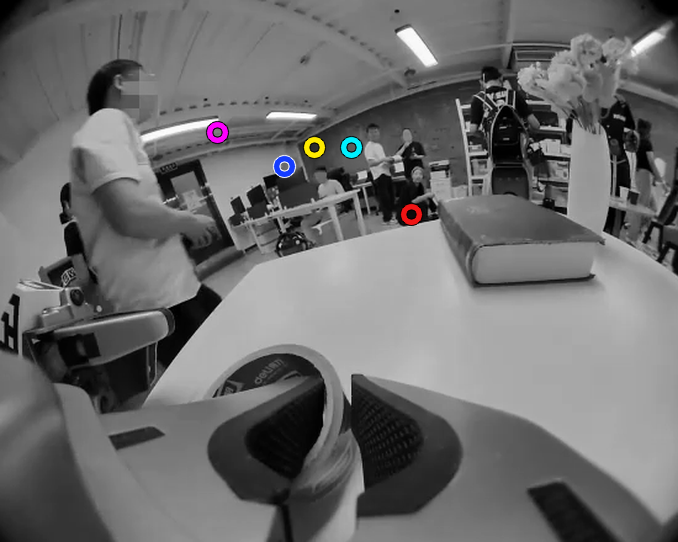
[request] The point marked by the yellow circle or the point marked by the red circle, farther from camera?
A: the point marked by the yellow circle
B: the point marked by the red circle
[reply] A
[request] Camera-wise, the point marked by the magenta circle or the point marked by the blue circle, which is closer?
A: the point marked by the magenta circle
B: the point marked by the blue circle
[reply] A
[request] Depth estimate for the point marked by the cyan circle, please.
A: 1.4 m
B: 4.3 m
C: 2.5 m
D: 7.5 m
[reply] B
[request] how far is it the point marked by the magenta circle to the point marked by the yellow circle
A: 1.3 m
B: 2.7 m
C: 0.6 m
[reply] B
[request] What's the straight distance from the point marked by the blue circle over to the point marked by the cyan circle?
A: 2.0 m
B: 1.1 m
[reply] A
